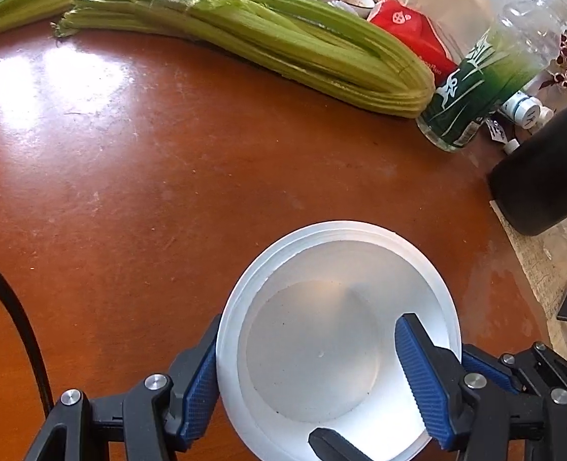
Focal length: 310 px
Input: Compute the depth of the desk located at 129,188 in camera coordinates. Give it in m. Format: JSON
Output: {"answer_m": 0.177}
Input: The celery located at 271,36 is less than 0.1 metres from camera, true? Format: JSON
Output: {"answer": false}
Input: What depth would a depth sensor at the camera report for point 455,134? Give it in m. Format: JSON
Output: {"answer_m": 0.270}
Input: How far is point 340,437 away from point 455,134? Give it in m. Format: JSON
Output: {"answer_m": 0.292}
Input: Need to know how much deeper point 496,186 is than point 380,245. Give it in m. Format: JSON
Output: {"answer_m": 0.165}
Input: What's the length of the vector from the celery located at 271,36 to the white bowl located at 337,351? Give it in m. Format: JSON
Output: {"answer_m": 0.238}
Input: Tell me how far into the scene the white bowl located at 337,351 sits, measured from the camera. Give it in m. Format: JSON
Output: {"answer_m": 0.142}
